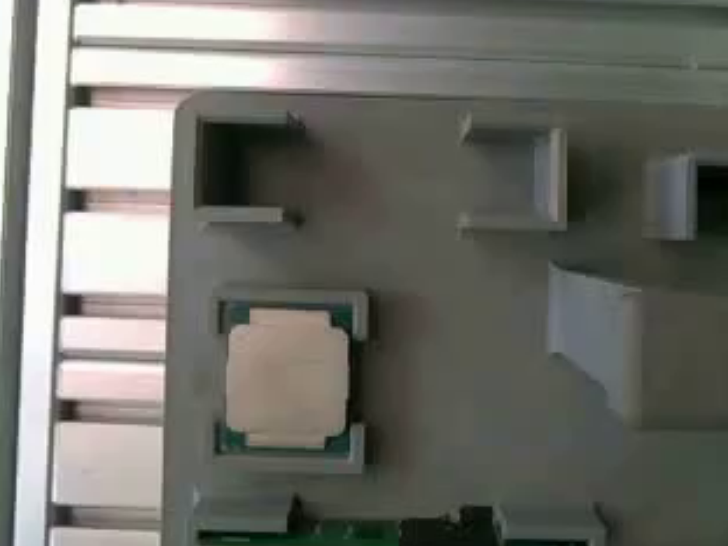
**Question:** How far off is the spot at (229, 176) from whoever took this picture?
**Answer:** ~34.1 centimeters

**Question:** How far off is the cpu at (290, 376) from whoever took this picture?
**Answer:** ~33.4 centimeters

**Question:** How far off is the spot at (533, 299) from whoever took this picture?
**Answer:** ~34.5 centimeters

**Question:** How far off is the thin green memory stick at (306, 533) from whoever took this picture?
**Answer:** ~33.6 centimeters

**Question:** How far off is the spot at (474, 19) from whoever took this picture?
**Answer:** ~34.7 centimeters

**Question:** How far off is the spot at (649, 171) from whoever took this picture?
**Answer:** ~33.8 centimeters

